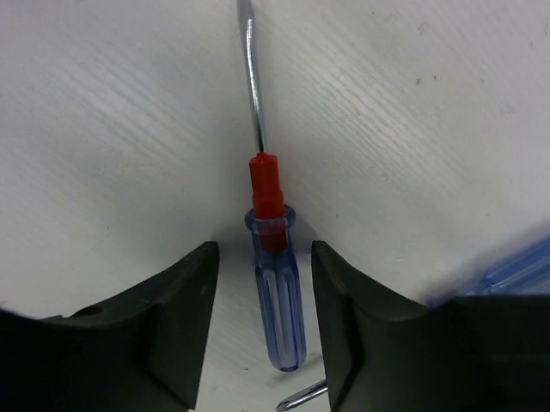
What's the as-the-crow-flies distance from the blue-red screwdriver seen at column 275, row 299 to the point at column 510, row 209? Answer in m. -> That's roughly 0.114 metres.
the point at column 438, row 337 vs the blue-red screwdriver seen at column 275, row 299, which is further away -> That would be the blue-red screwdriver seen at column 275, row 299.
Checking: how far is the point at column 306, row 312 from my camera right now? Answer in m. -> The depth is 0.164 metres.
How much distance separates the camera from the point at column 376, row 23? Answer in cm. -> About 12.0 centimetres.
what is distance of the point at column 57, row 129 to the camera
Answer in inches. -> It's about 5.0 inches away.
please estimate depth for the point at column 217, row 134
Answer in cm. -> Roughly 13.1 centimetres from the viewpoint.
